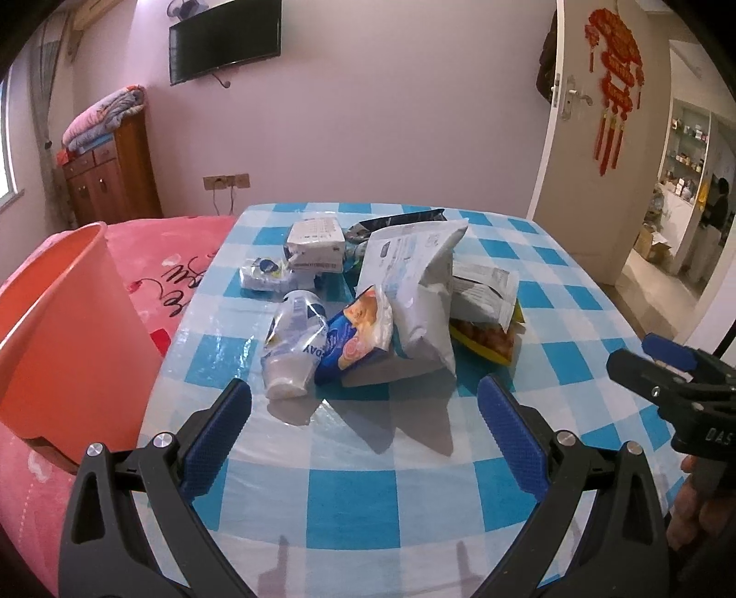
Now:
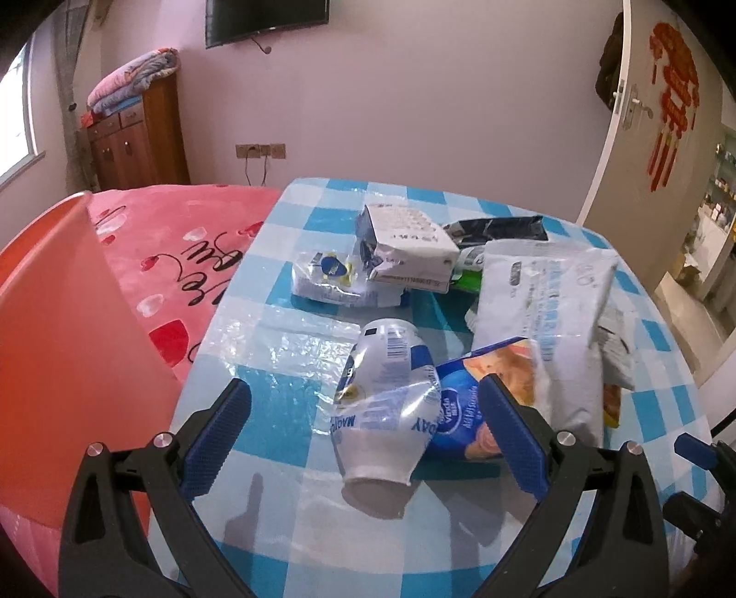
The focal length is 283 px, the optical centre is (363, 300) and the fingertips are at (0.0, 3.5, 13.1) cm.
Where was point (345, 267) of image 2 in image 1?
[277, 266]
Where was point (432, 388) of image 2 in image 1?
[321, 329]
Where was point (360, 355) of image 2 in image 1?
[279, 316]
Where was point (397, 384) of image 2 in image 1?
[300, 329]
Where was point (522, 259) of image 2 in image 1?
[392, 239]
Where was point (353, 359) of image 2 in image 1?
[274, 319]
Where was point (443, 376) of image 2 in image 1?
[331, 322]
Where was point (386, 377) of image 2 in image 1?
[293, 326]
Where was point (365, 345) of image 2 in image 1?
[282, 309]
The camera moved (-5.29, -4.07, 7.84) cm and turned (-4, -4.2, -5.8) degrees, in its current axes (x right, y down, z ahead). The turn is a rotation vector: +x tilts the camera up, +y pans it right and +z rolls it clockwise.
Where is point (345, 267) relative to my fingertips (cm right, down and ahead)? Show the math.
Match in image 1: (277, 266)
Lens distortion: too large to triangulate
Estimated depth ~ 22.4 cm
Right of the camera = (x - centre x) * depth / focal length = (345 - 363) * 22.4 / 283 = -1.4 cm
Down from the camera = (y - centre y) * depth / focal length = (267 - 300) * 22.4 / 283 = -2.6 cm
Offset = (right, down, depth) - fingertips = (-1.4, -2.6, 22.4) - (0.0, 3.5, 13.1) = (-1.4, -6.1, 9.3) cm
If I closed now, would that point be between the fingertips? no
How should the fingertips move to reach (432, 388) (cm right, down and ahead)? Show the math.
Match in image 1: (321, 329)
Lens distortion: small
Corrected for the turn = (321, 329) rotated by (4, 4.2, 5.8) degrees = (340, 306)
Parallax in x = 340 - 432 = -92 px
Pixels from centre = 340 - 363 = -23 px
Depth = (focal length * move right - pixels from centre * move ahead) / parallax = (283 * (-5.29) - (-23) * 7.84) / (-92) = (-1497.07 - (-180.32)) / (-92) = -1316.75 / (-92) = 14.3 cm
Right of the camera ~ 3.7 cm
Down from the camera ~ 4.7 cm
Offset = (right, down, depth) - fingertips = (3.7, 4.7, 14.3) - (0.0, 3.5, 13.1) = (3.7, 1.2, 1.2) cm
If I closed now, would that point be between the fingertips? maybe
